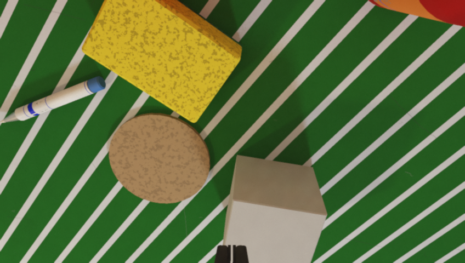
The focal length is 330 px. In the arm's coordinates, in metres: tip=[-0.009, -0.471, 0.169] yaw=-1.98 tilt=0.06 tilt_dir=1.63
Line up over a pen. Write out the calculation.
Pen: pixel (57, 99)
Where the gripper would land: (243, 111)
Error right in the image: about -0.141 m
Error up in the image: about 0.010 m
Image right, in the arm's axes = (cos(yaw), sin(yaw)) = (cos(-1.98), sin(-1.98)) = (-0.398, -0.917)
Image up, in the arm's axes = (-sin(yaw), cos(yaw)) = (0.917, -0.398)
Move = error right * image right + error up * image up = -0.141 * (-0.398, -0.917) + 0.010 * (0.917, -0.398) = (0.065, 0.125) m
Target = tip + move = (-0.009, -0.471) + (0.065, 0.125) = (0.056, -0.346) m
Length of the move = sqrt(0.065^2 + 0.125^2) = 0.141 m
Lined up before moving (within 0.02 m)? 0.141 >= 0.02, so no
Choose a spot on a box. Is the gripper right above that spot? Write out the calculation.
Box: pixel (274, 211)
Where the gripper would land: (243, 111)
Error right in the image: about 0.025 m
Error up in the image: about -0.047 m
Image right, in the arm's axes = (cos(yaw), sin(yaw)) = (cos(-1.98), sin(-1.98)) = (-0.398, -0.917)
Image up, in the arm's axes = (-sin(yaw), cos(yaw)) = (0.917, -0.398)
Move = error right * image right + error up * image up = 0.025 * (-0.398, -0.917) + (-0.047) * (0.917, -0.398) = (-0.053, -0.004) m
Target = tip + move = (-0.009, -0.471) + (-0.053, -0.004) = (-0.062, -0.475) m
Length of the move = sqrt((-0.053)^2 + (-0.004)^2) = 0.053 m
Lined up (within 0.02 m)? 0.053 >= 0.02, so no
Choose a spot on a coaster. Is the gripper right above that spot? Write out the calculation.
Coaster: pixel (159, 158)
Where the gripper would land: (243, 111)
Error right in the image: about -0.068 m
Error up in the image: about -0.042 m
Image right, in the arm's axes = (cos(yaw), sin(yaw)) = (cos(-1.98), sin(-1.98)) = (-0.398, -0.917)
Image up, in the arm's axes = (-sin(yaw), cos(yaw)) = (0.917, -0.398)
Move = error right * image right + error up * image up = -0.068 * (-0.398, -0.917) + (-0.042) * (0.917, -0.398) = (-0.011, 0.079) m
Target = tip + move = (-0.009, -0.471) + (-0.011, 0.079) = (-0.020, -0.392) m
Length of the move = sqrt((-0.011)^2 + 0.079^2) = 0.080 m
Lined up (within 0.02 m)? 0.080 >= 0.02, so no
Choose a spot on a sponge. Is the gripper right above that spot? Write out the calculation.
Sponge: pixel (164, 51)
Where the gripper would land: (243, 111)
Error right in the image: about -0.047 m
Error up in the image: about 0.054 m
Image right, in the arm's axes = (cos(yaw), sin(yaw)) = (cos(-1.98), sin(-1.98)) = (-0.398, -0.917)
Image up, in the arm's axes = (-sin(yaw), cos(yaw)) = (0.917, -0.398)
Move = error right * image right + error up * image up = -0.047 * (-0.398, -0.917) + 0.054 * (0.917, -0.398) = (0.068, 0.022) m
Target = tip + move = (-0.009, -0.471) + (0.068, 0.022) = (0.059, -0.449) m
Length of the move = sqrt(0.068^2 + 0.022^2) = 0.071 m
Lined up (within 0.02 m)? 0.071 >= 0.02, so no
